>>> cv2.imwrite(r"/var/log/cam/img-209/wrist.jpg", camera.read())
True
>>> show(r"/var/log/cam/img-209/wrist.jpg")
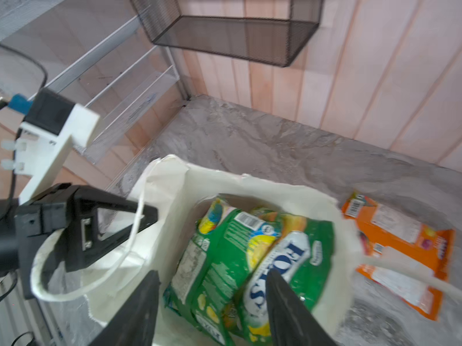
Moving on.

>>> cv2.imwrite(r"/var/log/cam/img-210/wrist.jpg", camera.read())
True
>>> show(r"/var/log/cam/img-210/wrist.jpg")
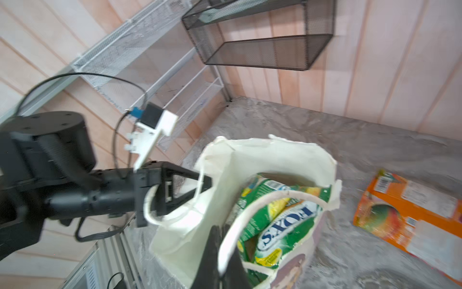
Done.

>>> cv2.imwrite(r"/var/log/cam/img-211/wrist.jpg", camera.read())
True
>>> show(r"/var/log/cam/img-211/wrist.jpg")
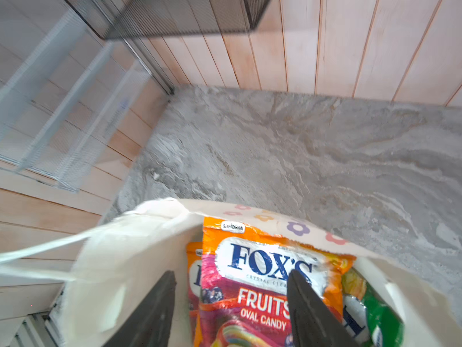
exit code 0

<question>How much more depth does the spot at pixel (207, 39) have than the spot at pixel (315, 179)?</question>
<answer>Roughly 9.3 cm.</answer>
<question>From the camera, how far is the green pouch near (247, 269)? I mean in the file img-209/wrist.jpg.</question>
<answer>Roughly 20.3 cm.</answer>
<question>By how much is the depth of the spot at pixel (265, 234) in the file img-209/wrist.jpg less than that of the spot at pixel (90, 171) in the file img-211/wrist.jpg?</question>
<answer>31.6 cm.</answer>
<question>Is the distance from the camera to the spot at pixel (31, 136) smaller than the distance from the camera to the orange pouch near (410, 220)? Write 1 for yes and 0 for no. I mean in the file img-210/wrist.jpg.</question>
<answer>1</answer>
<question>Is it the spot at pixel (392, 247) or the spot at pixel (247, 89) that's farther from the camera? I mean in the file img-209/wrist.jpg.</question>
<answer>The spot at pixel (247, 89).</answer>
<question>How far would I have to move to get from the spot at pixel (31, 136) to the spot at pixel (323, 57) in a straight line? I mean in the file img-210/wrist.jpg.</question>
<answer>Roughly 57.4 cm.</answer>
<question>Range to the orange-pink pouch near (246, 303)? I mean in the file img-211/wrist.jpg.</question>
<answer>Roughly 16.0 cm.</answer>
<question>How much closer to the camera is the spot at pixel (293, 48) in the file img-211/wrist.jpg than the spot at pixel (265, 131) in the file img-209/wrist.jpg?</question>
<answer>17.0 cm.</answer>
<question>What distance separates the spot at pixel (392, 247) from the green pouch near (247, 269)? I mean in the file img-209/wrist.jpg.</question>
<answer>Roughly 29.2 cm.</answer>
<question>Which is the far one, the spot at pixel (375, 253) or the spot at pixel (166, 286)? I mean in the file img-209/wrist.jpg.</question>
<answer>The spot at pixel (375, 253).</answer>
